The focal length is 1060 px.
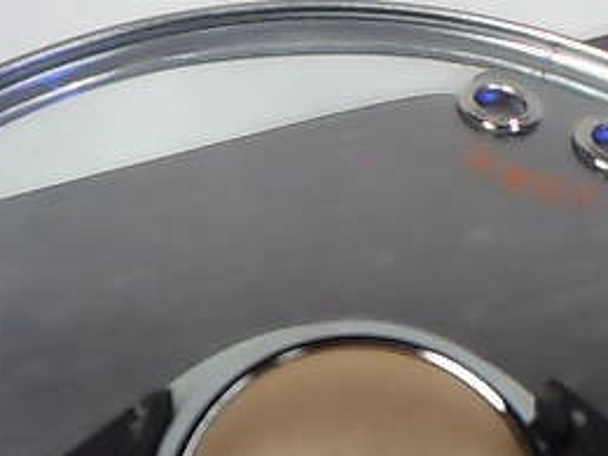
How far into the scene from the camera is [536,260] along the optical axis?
0.645 meters

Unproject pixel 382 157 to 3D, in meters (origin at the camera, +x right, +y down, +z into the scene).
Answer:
(0.058, -0.052, 0.777)

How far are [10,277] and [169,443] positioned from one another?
72.2 cm

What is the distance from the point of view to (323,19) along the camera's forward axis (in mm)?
210

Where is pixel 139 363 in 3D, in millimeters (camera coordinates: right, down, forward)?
(-105, 87, 686)

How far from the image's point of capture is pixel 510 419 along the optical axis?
112mm

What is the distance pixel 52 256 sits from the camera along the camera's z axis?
81.8 cm

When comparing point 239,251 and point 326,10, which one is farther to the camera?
point 239,251

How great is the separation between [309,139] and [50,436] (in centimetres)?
30.1

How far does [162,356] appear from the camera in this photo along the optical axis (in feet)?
2.243

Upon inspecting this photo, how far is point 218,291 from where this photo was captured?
0.722m

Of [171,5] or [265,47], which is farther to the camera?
[171,5]

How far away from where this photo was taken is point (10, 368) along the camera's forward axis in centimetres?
72.7

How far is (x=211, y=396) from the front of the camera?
117 millimetres

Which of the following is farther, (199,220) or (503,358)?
(199,220)

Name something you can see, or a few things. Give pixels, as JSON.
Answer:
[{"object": "glass lid", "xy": [295, 183]}]

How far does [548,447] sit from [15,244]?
772 mm

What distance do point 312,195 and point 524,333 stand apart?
22.3 centimetres
